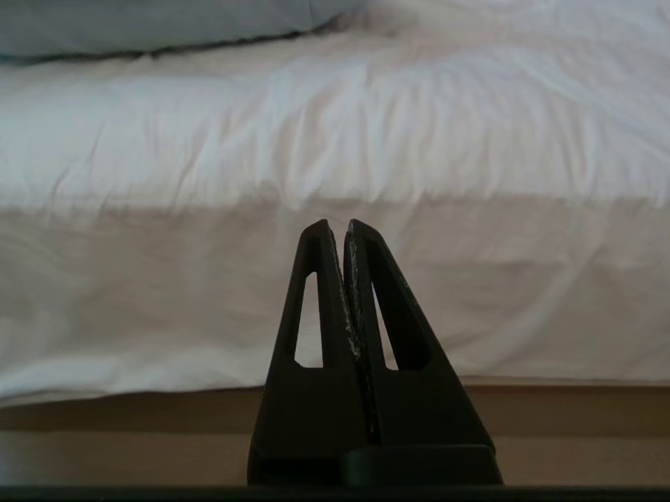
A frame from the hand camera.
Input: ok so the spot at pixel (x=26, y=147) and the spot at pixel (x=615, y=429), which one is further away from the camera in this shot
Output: The spot at pixel (x=615, y=429)
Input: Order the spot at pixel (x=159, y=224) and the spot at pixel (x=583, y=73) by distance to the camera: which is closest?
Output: The spot at pixel (x=159, y=224)
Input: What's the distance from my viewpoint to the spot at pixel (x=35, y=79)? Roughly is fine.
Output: Roughly 43 cm
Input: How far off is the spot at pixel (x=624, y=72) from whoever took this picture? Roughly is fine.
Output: Roughly 49 cm
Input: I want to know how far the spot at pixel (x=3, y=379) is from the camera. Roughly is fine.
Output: Roughly 47 cm
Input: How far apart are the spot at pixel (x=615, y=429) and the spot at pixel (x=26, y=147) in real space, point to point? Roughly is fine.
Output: Roughly 95 cm
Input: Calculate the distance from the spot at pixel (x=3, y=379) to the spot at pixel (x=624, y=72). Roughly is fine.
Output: Roughly 74 cm
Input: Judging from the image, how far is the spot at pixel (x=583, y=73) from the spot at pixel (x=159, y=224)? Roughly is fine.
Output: Roughly 45 cm
